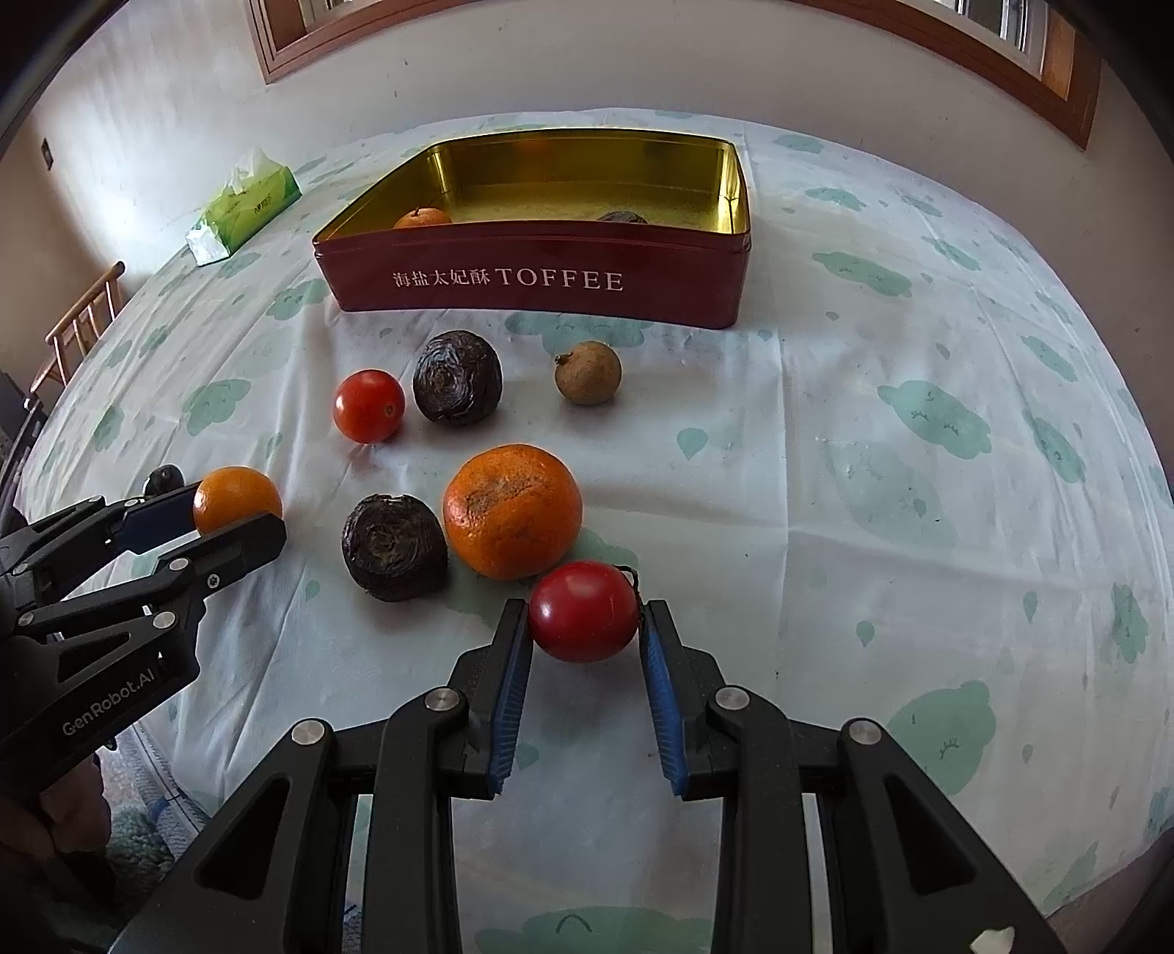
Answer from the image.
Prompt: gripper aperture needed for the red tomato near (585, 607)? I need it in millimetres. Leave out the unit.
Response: 27

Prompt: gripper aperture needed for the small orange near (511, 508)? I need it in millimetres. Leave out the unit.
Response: 41

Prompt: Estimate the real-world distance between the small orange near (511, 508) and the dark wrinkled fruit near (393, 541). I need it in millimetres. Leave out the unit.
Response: 42

